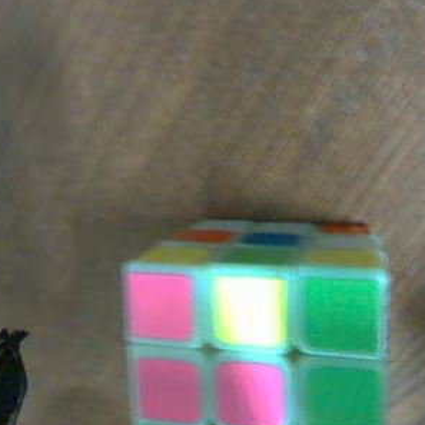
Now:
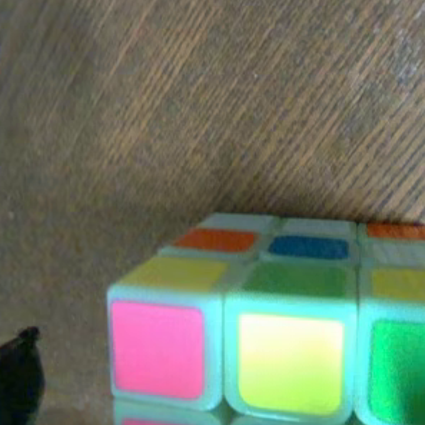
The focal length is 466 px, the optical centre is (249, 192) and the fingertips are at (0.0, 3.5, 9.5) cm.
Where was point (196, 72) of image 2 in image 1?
[189, 111]
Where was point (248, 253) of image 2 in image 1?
[226, 243]
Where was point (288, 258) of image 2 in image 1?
[254, 245]
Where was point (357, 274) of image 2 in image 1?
[300, 252]
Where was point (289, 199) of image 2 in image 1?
[264, 208]
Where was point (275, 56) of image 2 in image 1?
[249, 98]
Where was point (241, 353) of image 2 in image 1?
[218, 305]
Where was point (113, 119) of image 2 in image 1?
[125, 148]
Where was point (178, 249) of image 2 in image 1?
[175, 242]
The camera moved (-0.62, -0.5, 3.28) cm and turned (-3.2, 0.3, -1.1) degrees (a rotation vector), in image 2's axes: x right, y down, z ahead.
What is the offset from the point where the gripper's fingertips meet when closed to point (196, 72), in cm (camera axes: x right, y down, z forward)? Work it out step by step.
Same point in image 1: (189, 111)
Lens distortion: small
With the camera's turn undone = (189, 111) rotated by (3.2, -0.3, 1.1) degrees = (188, 83)
Parallax in y = 83 - 72 = 11 px
Pixels from centre = 83 - 192 = -109 px
Depth = (focal length * move down - pixels from centre * move ahead) / parallax = (466 * (-0.5) - (-109) * 3.28) / 11 = (-233 - (-357.52)) / 11 = 124.52 / 11 = 11.3 cm
Right of the camera = (x - centre x) * depth / focal length = (196 - 249) * 11.3 / 466 = -1.3 cm
Down from the camera = (y - centre y) * depth / focal length = (72 - 192) * 11.3 / 466 = -2.9 cm
Offset = (right, down, depth) - fingertips = (-1.3, -2.9, 11.3) - (0.0, 3.5, 9.5) = (-1.3, -6.4, 1.8) cm
Is that point where the fingertips would close? no
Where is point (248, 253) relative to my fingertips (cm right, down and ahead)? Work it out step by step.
Same point in image 1: (226, 243)
Lens distortion: small
With the camera's turn undone = (226, 243) rotated by (3.2, -0.3, 1.1) degrees = (223, 216)
Parallax in y = 216 - 253 = -37 px
Pixels from centre = 216 - 192 = 24 px
Depth = (focal length * move down - pixels from centre * move ahead) / parallax = (466 * (-0.5) - 24 * 3.28) / (-37) = (-233 - 78.72) / (-37) = -311.72 / (-37) = 8.4 cm
Right of the camera = (x - centre x) * depth / focal length = (248 - 249) * 8.4 / 466 = 0.0 cm
Down from the camera = (y - centre y) * depth / focal length = (253 - 192) * 8.4 / 466 = 1.1 cm
Offset = (right, down, depth) - fingertips = (0.0, 1.1, 8.4) - (0.0, 3.5, 9.5) = (0.0, -2.4, -1.1) cm
Is that point where the fingertips would close? no
